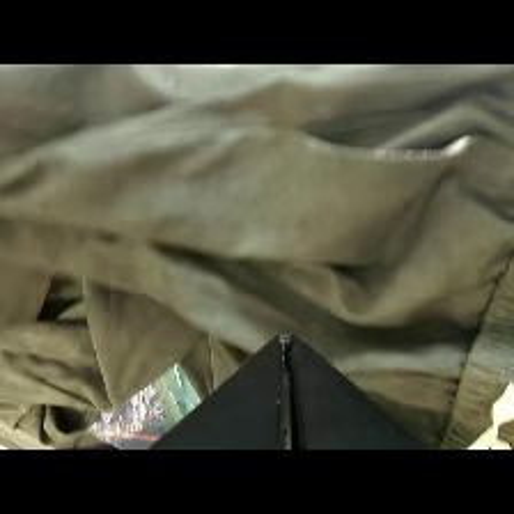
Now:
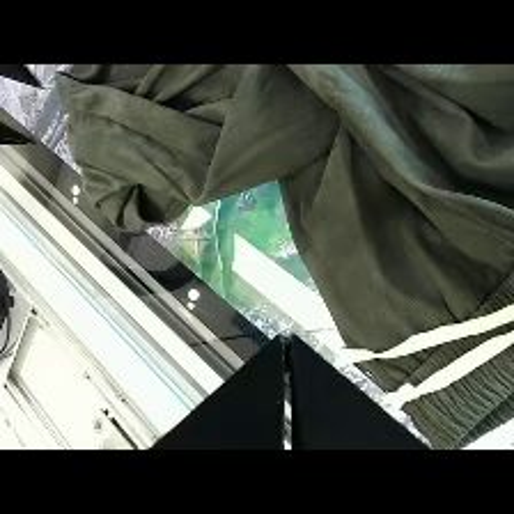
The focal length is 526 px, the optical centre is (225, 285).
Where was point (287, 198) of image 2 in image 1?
[193, 377]
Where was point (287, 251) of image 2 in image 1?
hidden
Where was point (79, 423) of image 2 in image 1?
out of view
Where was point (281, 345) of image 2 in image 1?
on the gripper
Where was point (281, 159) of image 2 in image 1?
[166, 345]
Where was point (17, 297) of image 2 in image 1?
out of view
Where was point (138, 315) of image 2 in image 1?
out of view
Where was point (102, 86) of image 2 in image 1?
out of view
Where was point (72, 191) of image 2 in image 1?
out of view
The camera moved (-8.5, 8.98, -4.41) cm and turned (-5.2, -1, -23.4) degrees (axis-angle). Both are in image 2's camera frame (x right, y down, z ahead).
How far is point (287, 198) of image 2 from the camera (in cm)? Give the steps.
Match in image 1: (193, 377)
Lens distortion: small
With the camera's turn undone = (193, 377) rotated by (5.2, 1, 23.4) degrees = (178, 312)
Parallax in y = 312 − 198 = 114 px
Pixels from centre = 312 − 285 = 27 px
Depth = (focal length × move down − pixels from centre × move ahead) ÷ parallax = (526 × 8.98 − 27 × (-4.41)) ÷ 114 = (4723.48 − (-119.07)) ÷ 114 = 4842.55 ÷ 114 = 42.5 cm
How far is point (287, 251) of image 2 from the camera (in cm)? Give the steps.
Match in image 1: hidden, so can't triangulate
Estimated depth ≈ 44.6 cm
